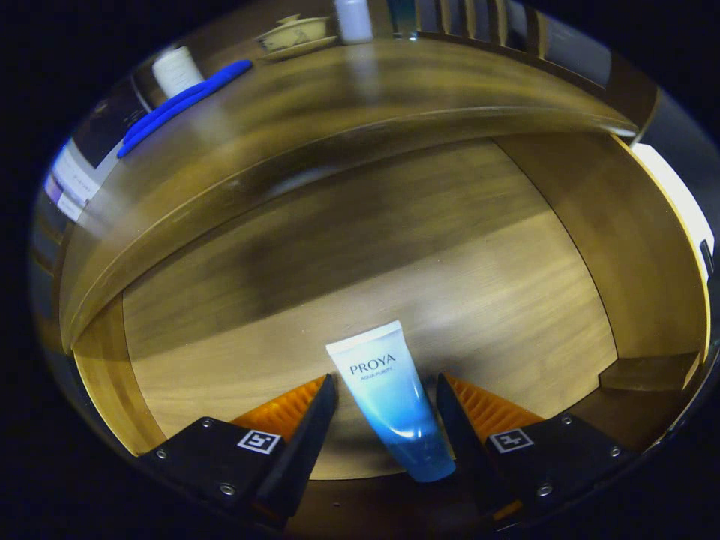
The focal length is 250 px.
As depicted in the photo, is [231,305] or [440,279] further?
[231,305]

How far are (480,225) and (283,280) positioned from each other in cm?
14.7

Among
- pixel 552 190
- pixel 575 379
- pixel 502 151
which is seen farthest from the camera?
pixel 502 151

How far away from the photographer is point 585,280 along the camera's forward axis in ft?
0.42

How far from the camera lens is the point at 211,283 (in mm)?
183

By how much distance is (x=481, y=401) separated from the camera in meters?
0.09

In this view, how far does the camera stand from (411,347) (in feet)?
0.46

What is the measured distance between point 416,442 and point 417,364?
0.06 m

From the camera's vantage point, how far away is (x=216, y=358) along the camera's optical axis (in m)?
0.16

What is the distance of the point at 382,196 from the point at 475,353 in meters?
0.14

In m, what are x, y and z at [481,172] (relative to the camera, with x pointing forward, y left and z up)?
(0.172, -0.099, 0.095)

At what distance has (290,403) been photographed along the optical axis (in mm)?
105

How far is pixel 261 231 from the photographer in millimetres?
188

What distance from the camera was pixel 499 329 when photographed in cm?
13.2

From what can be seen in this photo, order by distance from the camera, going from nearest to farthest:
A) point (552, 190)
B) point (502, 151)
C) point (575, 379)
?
point (575, 379)
point (552, 190)
point (502, 151)

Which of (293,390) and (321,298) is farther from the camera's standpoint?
(321,298)

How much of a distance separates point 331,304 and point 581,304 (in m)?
0.18

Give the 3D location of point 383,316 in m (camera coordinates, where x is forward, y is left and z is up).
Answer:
(0.149, -0.014, -0.033)

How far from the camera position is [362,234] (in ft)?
0.56

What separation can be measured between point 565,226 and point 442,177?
11.2 centimetres

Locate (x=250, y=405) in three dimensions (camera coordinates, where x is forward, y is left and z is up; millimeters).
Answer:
(143, 84, -113)

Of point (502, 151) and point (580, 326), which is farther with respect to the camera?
point (502, 151)

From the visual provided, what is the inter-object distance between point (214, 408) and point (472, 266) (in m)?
0.24
